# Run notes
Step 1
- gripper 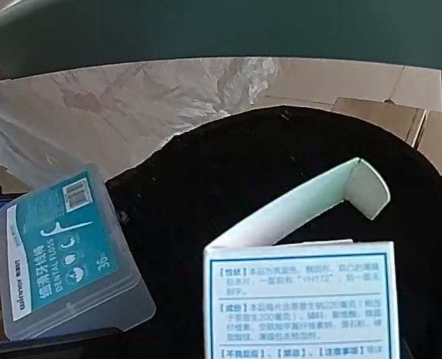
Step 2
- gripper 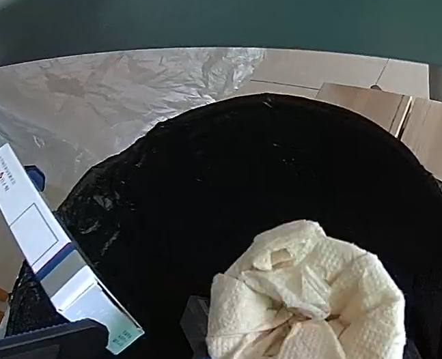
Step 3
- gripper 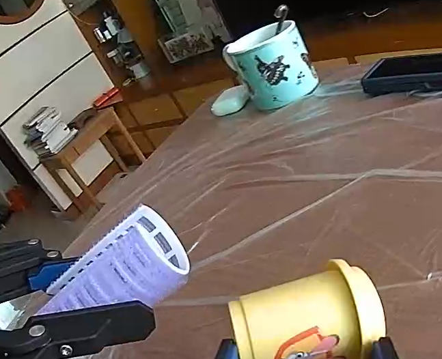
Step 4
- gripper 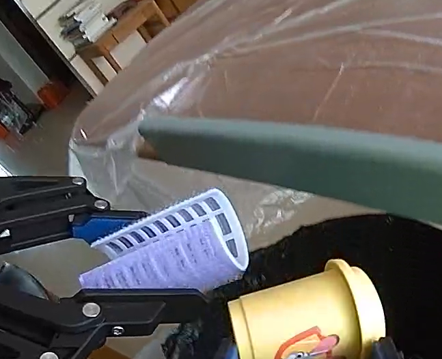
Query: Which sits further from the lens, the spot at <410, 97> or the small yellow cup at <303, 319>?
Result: spot at <410, 97>
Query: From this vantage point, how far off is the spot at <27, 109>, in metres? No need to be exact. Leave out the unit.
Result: 4.08
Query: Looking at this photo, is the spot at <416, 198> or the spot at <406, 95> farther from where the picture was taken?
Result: spot at <406, 95>
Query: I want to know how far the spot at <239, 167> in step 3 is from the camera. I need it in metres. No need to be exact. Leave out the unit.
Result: 0.40
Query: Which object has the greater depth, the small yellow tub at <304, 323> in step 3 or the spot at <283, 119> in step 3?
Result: spot at <283, 119> in step 3
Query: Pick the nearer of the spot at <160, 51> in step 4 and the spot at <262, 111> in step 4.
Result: spot at <262, 111> in step 4
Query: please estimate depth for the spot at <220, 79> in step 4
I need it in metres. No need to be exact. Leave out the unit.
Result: 0.30
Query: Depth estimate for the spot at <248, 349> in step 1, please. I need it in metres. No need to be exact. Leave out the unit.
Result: 0.09
